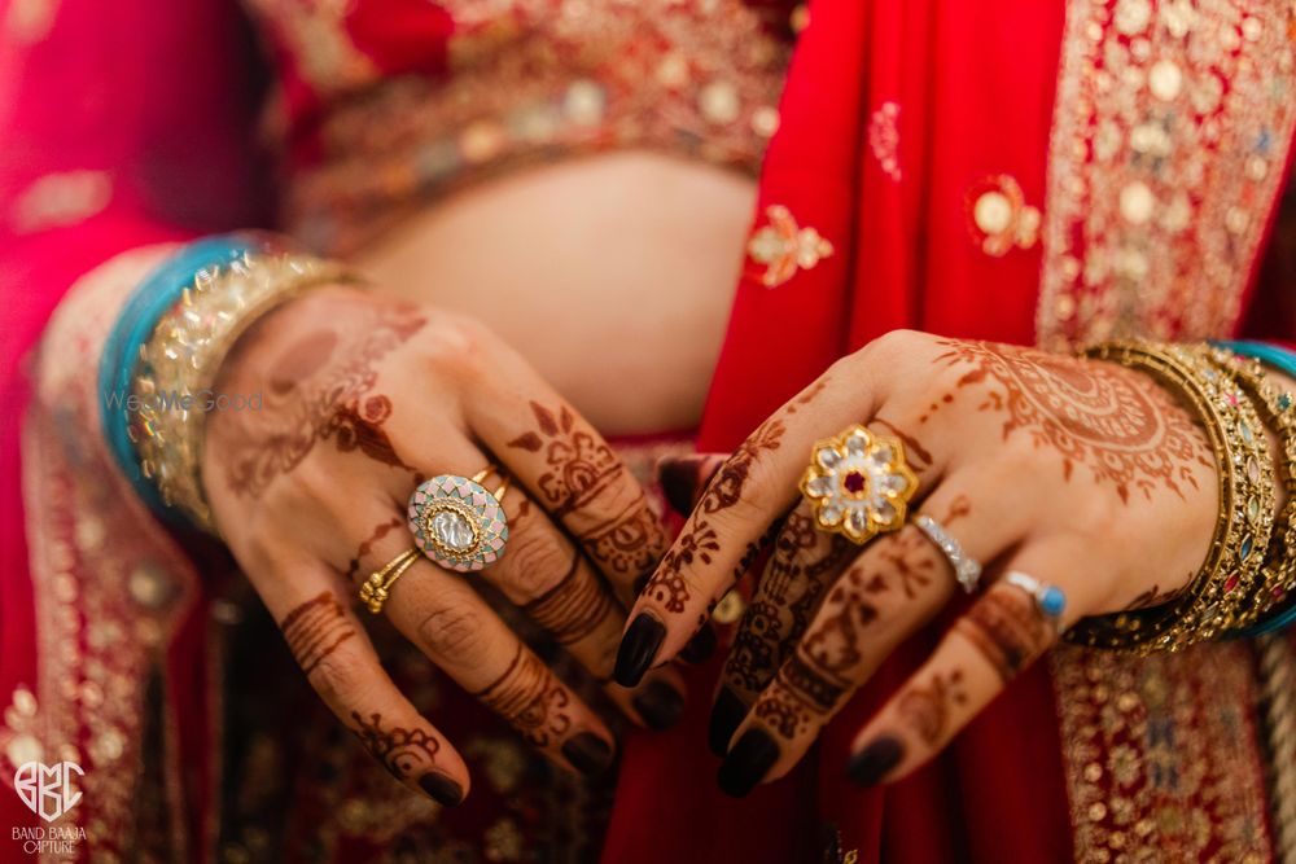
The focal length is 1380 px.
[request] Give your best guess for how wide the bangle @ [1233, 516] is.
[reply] 7.0 cm.
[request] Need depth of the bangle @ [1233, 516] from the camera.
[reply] 31.2 cm.
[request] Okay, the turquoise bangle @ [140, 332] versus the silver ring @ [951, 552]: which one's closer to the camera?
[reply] The silver ring.
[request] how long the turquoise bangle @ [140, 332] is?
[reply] 6.6 cm.
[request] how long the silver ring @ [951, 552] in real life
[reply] 1.8 cm.
